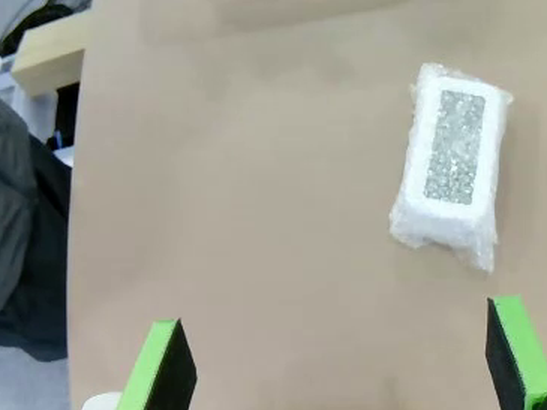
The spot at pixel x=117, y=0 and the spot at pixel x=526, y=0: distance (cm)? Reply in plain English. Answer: 51.5 cm or so.
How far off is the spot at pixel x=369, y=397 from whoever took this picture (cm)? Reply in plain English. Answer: Roughly 44.0 cm from the viewpoint.
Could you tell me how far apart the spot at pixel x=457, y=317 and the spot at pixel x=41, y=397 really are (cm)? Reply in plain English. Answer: Around 137.7 cm.
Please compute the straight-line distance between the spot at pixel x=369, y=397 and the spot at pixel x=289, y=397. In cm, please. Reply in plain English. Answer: Looks like 6.8 cm.
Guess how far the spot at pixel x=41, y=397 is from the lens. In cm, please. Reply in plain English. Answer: Somewhere near 143.2 cm.
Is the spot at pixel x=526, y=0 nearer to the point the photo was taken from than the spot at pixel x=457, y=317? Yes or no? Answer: No
